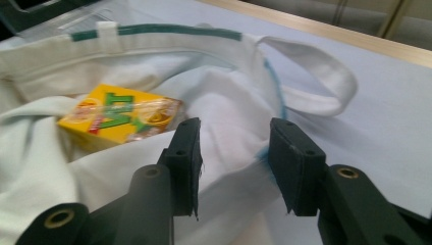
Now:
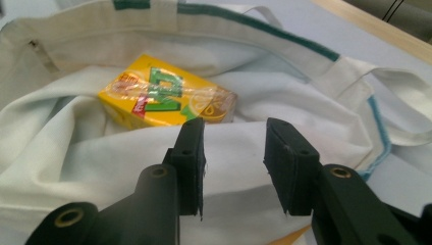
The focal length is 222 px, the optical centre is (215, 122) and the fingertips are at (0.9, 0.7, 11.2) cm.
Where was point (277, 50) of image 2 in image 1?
[201, 47]
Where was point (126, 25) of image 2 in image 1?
[84, 54]
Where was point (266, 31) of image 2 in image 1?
[188, 33]
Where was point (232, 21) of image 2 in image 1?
[162, 33]
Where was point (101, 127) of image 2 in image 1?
[68, 154]
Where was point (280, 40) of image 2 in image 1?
[200, 37]
